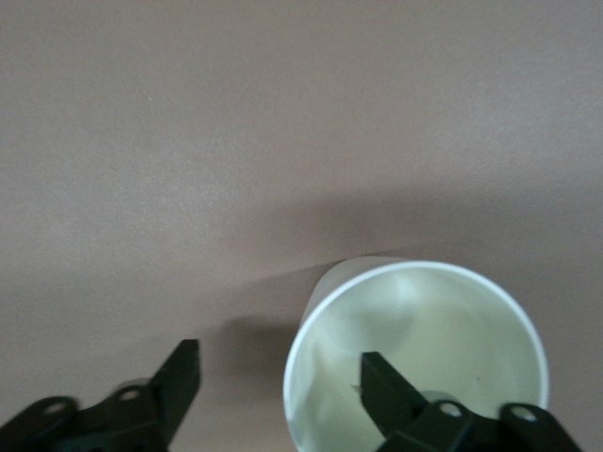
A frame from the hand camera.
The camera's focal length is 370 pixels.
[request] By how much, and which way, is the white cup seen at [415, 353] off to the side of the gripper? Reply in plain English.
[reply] The lateral shift required before the jaws line up with the white cup seen at [415, 353] is 6.4 cm right.
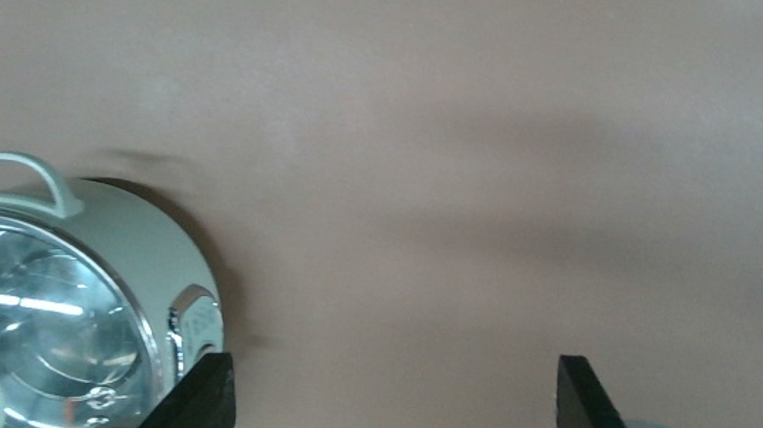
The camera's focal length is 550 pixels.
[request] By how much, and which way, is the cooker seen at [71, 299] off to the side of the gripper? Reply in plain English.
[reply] The lateral shift required before the jaws line up with the cooker seen at [71, 299] is 29.0 cm left.
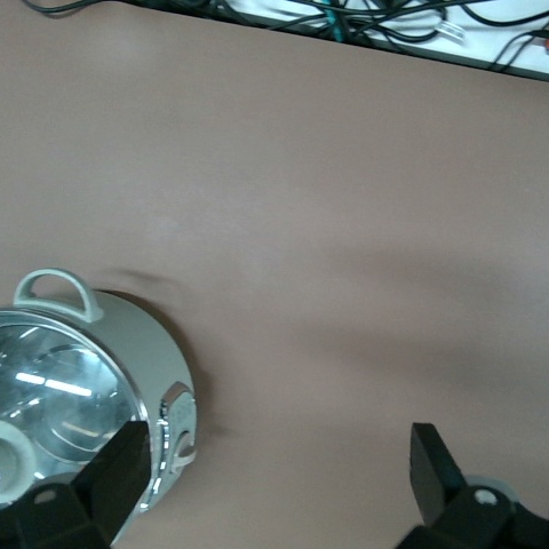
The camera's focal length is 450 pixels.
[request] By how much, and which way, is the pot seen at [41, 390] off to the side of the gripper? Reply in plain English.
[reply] The lateral shift required before the jaws line up with the pot seen at [41, 390] is 27.7 cm left.
